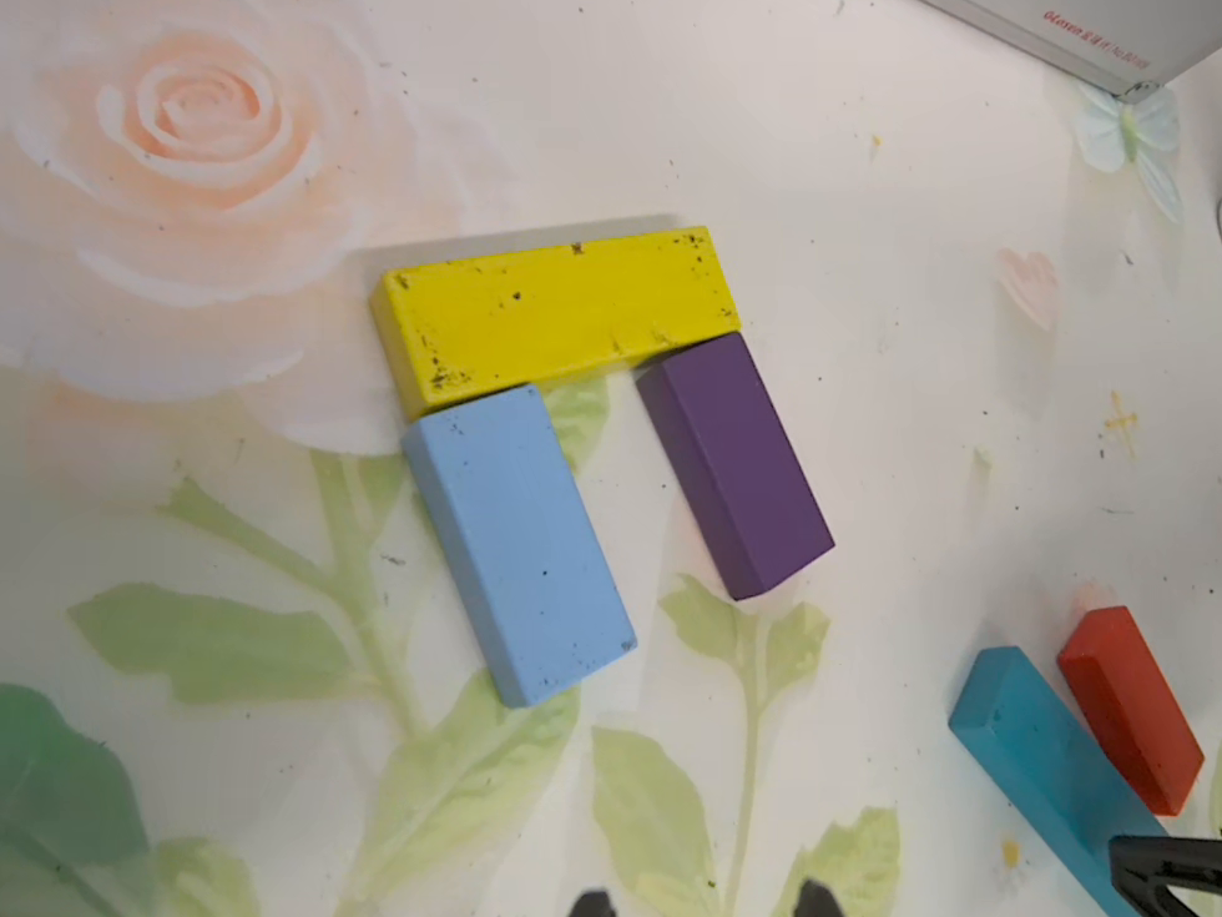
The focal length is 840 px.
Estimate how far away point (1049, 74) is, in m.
0.39
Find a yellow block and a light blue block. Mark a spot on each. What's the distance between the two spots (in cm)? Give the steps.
Yellow block: pixel (509, 321), depth ≈ 19.2 cm
Light blue block: pixel (534, 580), depth ≈ 18.0 cm
Gap in the image plane ≈ 5.5 cm
Depth gap = 19.2 − 18.0 = 1.2 cm
Straight-line distance = √(gap in the image plane² + depth gap²) = √(5.5² + 1.2²) = 5.6 cm
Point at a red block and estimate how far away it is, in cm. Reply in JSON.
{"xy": [1107, 664], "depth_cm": 28.2}
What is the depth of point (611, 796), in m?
0.19
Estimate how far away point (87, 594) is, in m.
0.15
